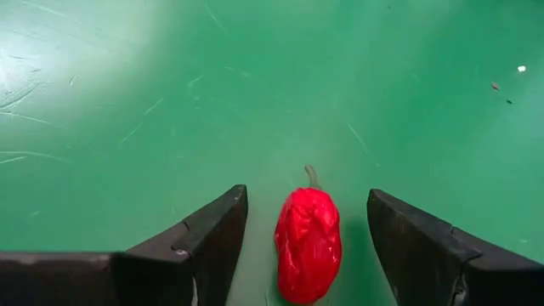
How far apart are the spot at pixel 525,153 and the small red pepper @ 308,242 in real space, point to point? A rough figure will do.
Answer:
14 centimeters or so.
is the camera less than 20 centimeters away from the small red pepper @ 308,242
Return a boolean.
Answer:
True
Estimate the true distance between the spot at pixel 18,130 and the spot at pixel 320,150. A rough figure will do.
Answer:
They're about 13 centimeters apart.
Estimate how far from the lens the spot at pixel 320,150 is. A rough figure will do.
Answer:
It's roughly 13 centimeters from the lens.
Pick the nearer of the spot at pixel 18,130 and the spot at pixel 456,235.
Answer:
The spot at pixel 456,235 is the nearer one.
The spot at pixel 121,55: more than 8 centimeters from the lens or not? Return a boolean.
Answer:
True
From this vantage point, how far off is the spot at pixel 67,83? A rough figure will do.
Answer:
Around 13 centimeters.
For the spot at pixel 525,153 and the spot at pixel 238,241, which is farther from the camera?
Answer:
The spot at pixel 525,153.
